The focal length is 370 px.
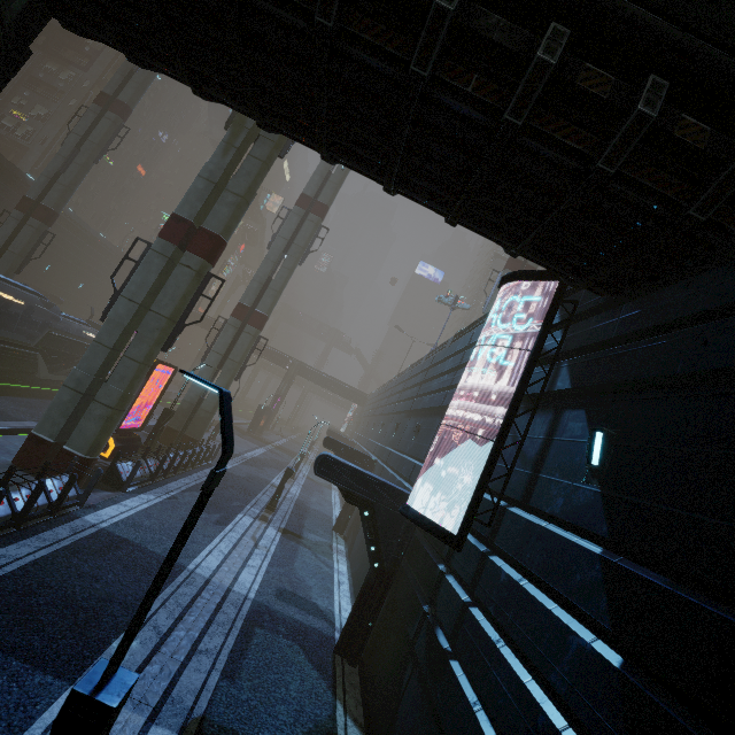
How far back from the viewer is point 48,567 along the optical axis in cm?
855

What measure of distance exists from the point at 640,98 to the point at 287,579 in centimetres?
1563

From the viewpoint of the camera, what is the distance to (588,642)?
4188 mm

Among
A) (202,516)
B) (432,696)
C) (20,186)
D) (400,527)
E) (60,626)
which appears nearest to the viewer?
(432,696)

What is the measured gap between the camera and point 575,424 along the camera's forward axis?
21.6 feet

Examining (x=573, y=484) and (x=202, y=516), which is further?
(x=202, y=516)

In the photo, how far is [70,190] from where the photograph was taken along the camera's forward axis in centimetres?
2455

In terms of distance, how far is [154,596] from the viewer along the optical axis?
13.2 feet

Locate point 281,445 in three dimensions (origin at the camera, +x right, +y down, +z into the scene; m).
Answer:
(-11.76, 10.66, 50.53)

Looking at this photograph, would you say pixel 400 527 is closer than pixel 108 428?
Yes

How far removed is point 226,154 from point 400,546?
1549 centimetres

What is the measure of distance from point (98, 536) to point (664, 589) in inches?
514

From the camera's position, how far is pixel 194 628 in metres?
8.84

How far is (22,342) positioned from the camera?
2220cm

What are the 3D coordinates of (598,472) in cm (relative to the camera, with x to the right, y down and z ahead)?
(348, 158, 553)

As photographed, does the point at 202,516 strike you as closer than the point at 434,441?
No

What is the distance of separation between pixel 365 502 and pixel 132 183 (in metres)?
68.8

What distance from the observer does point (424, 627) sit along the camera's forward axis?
7.85 m

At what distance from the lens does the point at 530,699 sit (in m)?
4.56

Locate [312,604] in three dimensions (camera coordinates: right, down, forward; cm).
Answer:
(-188, 817, 1266)

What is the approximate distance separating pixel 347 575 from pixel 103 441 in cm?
1136

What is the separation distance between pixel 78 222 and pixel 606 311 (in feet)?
177

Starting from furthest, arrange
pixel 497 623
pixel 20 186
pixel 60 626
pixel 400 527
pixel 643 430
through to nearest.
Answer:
1. pixel 20 186
2. pixel 400 527
3. pixel 60 626
4. pixel 497 623
5. pixel 643 430
